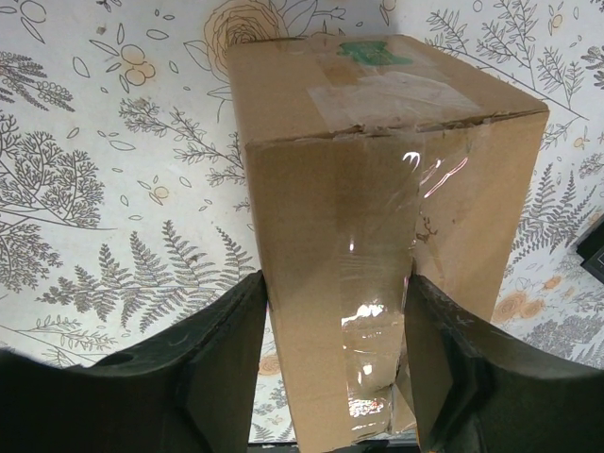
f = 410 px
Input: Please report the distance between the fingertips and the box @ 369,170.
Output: 5 cm
